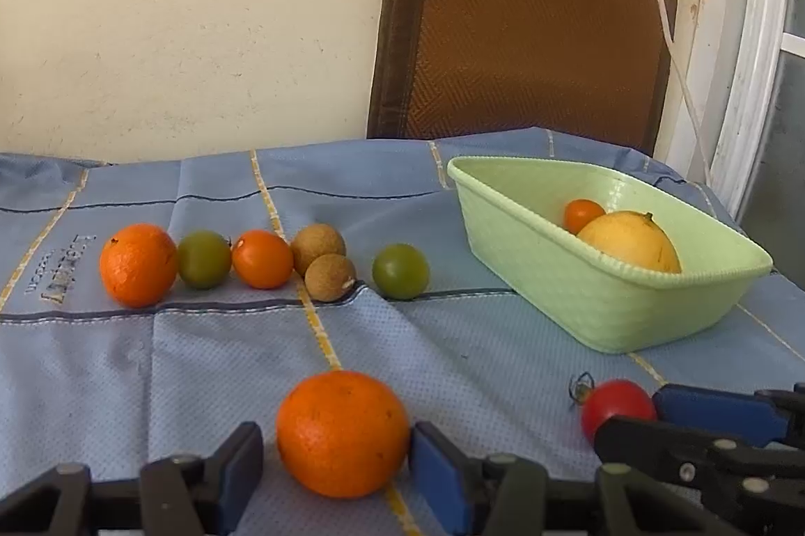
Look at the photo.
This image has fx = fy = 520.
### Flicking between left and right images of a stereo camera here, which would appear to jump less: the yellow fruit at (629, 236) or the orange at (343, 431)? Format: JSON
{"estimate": "the yellow fruit"}

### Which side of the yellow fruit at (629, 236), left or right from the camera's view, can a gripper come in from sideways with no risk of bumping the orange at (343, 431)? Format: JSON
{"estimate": "right"}

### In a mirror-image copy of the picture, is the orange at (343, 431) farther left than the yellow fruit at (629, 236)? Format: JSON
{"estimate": "no"}

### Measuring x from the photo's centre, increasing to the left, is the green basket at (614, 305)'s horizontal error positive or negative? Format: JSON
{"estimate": "negative"}

